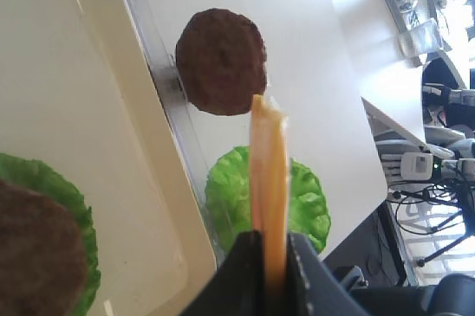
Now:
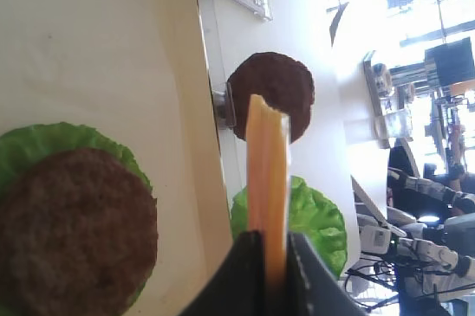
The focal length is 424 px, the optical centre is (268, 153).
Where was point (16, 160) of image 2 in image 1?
out of view
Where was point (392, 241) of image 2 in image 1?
[435, 166]
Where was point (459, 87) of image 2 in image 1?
out of view
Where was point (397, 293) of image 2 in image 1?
[460, 210]
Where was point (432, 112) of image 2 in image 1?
[474, 12]
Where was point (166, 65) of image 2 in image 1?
[94, 52]
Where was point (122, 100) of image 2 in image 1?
[42, 106]
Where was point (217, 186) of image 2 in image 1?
[177, 170]
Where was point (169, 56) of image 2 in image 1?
[95, 41]
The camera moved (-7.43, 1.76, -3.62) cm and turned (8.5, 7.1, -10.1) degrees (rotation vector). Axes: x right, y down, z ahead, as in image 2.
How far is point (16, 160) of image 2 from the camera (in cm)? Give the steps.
Match in image 1: out of view, so can't triangulate
Depth ≈ 20.5 cm
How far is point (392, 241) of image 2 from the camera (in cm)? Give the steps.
Match in image 1: (435, 166)
Lens distortion: small
Corrected for the turn = (435, 166) rotated by (-8.5, -7.1, 10.1) degrees = (370, 252)
Disparity in x = 370 - 392 = -22 px
Pixels from centre = 370 - 268 = 102 px
Depth = (focal length · move right - pixels from centre · move ahead) / disparity = (424 · (-7.43) - 102 · (-3.62)) / (-22) = (-3150.32 - (-369.24)) / (-22) = -2781.08 / (-22) = 126.4 cm
